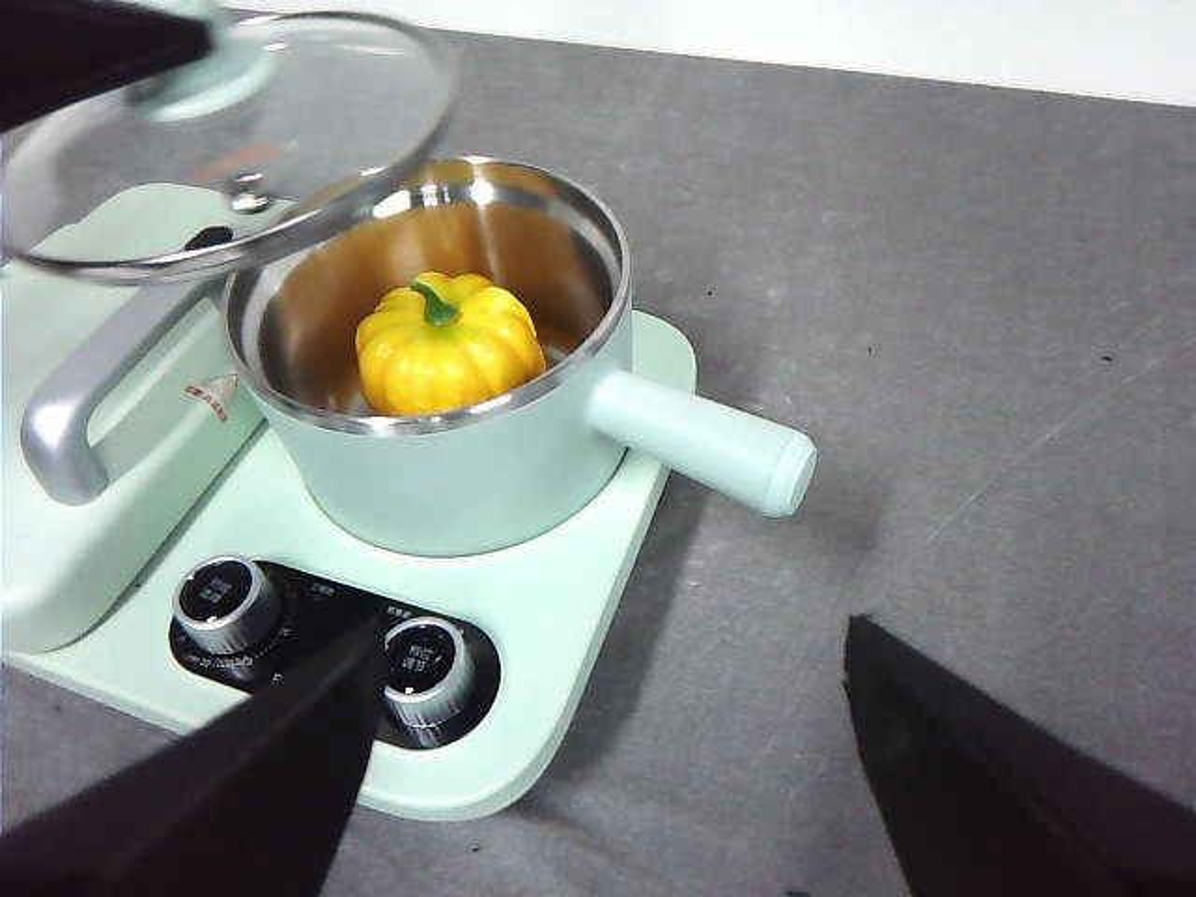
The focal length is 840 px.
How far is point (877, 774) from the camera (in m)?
0.109
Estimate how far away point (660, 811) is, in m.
0.331
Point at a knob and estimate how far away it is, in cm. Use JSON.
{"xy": [227, 602], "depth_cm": 31.1}
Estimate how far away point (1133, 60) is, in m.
0.617
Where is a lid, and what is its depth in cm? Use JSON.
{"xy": [313, 111], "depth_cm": 30.3}
